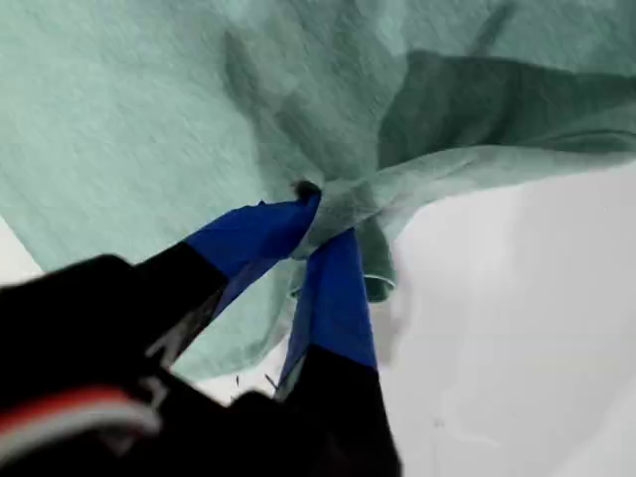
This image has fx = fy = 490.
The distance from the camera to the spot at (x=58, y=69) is 0.260 metres.
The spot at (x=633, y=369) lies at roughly 0.233 metres from the camera.
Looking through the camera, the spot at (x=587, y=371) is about 0.240 metres away.
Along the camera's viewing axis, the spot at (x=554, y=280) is 0.224 metres out.
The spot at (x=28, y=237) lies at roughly 0.325 metres from the camera.
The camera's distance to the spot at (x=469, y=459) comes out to 0.297 metres.
